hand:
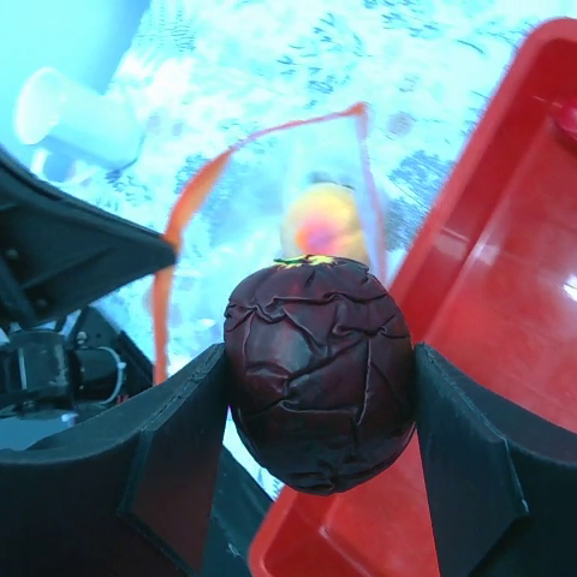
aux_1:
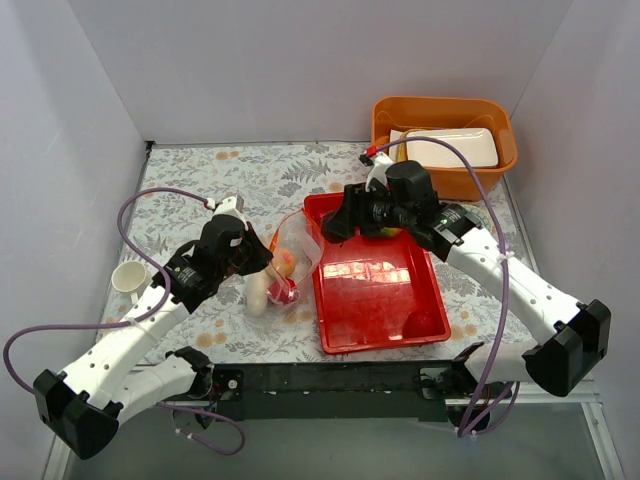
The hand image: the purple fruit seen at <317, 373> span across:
53 mm
